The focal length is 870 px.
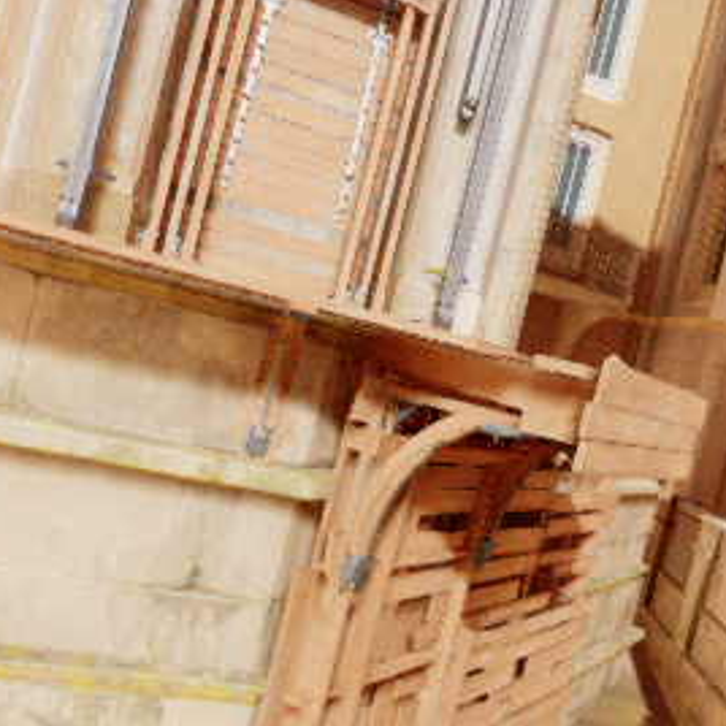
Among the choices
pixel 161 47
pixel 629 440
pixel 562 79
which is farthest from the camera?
pixel 562 79

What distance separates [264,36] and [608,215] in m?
13.2

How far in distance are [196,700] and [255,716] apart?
375 millimetres

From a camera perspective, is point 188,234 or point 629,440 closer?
point 629,440

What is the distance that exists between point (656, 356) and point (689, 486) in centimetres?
363

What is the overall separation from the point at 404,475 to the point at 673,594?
8861mm

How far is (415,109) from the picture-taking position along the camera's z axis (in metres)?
7.46

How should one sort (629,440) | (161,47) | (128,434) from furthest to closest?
(161,47) → (128,434) → (629,440)

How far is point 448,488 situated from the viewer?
611 cm

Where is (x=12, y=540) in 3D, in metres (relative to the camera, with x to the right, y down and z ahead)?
(-1.80, 0.97, 5.05)

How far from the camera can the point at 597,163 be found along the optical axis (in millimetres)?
18855

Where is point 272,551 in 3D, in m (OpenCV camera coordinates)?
(-0.48, 1.12, 5.25)

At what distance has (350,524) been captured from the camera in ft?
16.9

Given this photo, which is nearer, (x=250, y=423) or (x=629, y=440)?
(x=629, y=440)

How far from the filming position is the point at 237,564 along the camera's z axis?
17.2 feet

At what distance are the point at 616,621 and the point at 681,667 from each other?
1.15m

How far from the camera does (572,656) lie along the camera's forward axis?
9881 millimetres

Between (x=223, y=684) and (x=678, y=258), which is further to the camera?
(x=678, y=258)

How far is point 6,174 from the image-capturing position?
7320mm

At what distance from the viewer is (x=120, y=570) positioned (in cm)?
514

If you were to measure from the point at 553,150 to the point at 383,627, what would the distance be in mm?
4911

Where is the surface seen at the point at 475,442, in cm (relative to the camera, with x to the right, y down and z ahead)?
(85, 58, 616)

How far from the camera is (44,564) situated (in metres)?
5.08
